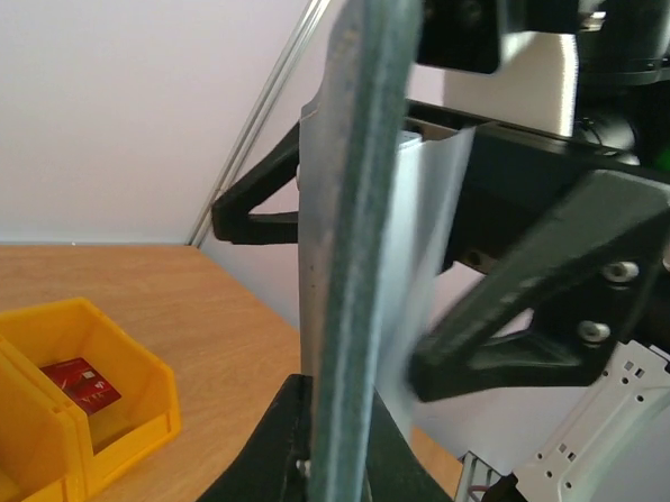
**Question:** Along the viewing direction, how far away is the surface at x=192, y=297, in millimeters?
**Answer:** About 786 millimetres.

**Question:** I need the actual distance from the surface at x=207, y=225 to the surface at x=60, y=421, not the on-screen one. (Unit: millimeters)
**Answer:** About 713 millimetres.

**Question:** Tell me how far it is between the surface at x=510, y=27 and the surface at x=668, y=331. (Unit: millimeters)
**Answer:** About 400 millimetres.

**Question:** What depth would a depth sensor at the camera report for the surface at x=60, y=421, in millimeters?
**Answer:** About 331 millimetres.

